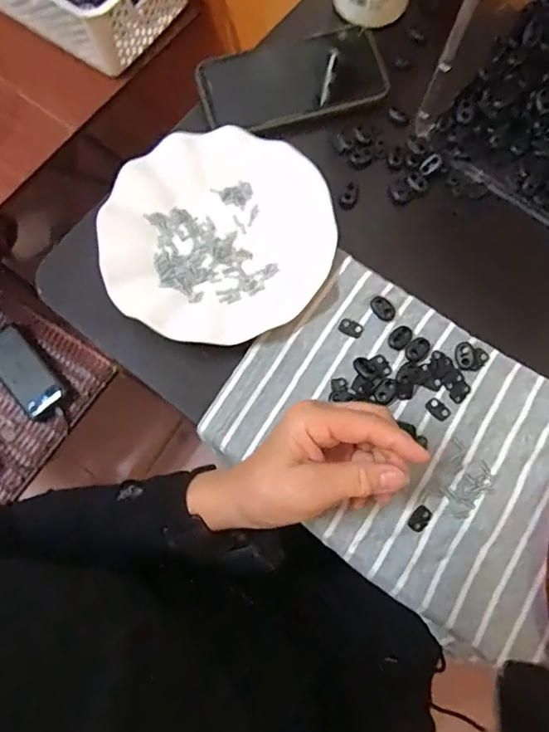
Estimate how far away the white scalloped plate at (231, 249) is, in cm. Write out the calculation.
Endpoints: (96, 235), (338, 235)
True size ≈ 19.5 cm
Apparent size = 338 − 96 = 242 px
Focal length ≈ 530 px
Distance = focal length × true size ÷ apparent size = 530 × 19.5 ÷ 242 = 42.7 cm
